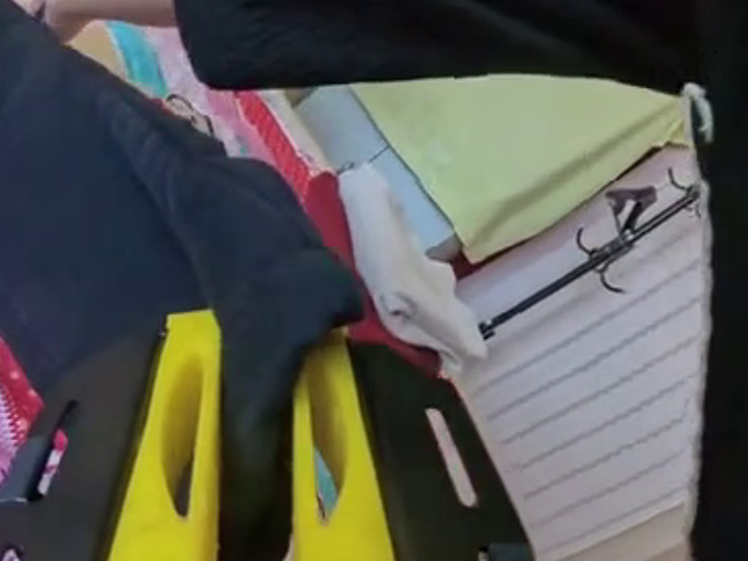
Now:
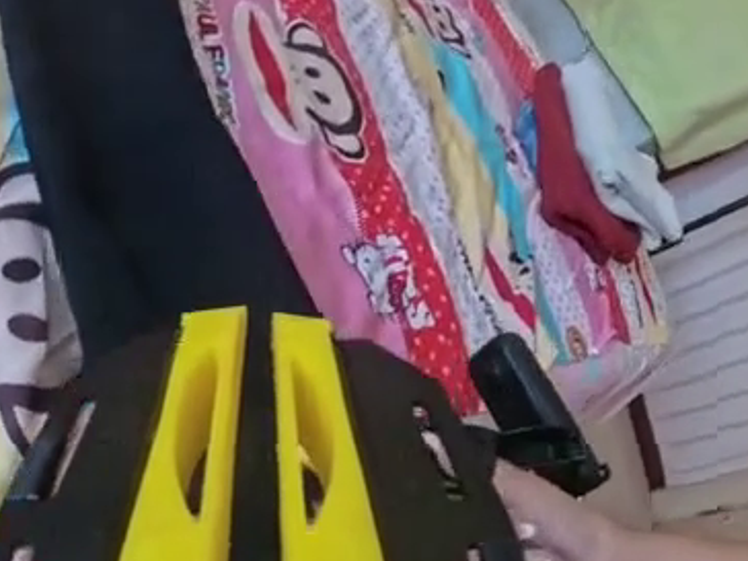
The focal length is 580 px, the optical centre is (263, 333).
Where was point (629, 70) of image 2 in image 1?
[428, 167]
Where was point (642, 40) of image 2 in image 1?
[438, 135]
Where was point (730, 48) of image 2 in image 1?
[530, 134]
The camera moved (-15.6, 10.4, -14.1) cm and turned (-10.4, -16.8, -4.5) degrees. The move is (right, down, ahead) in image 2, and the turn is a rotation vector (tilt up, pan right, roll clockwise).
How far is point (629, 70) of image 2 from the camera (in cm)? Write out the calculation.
Match in image 1: (428, 167)
Lens distortion: too large to triangulate
Depth by eye ≈ 186.6 cm
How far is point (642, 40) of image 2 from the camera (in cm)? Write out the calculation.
Match in image 1: (438, 135)
Lens distortion: too large to triangulate
Depth by eye ≈ 181.6 cm
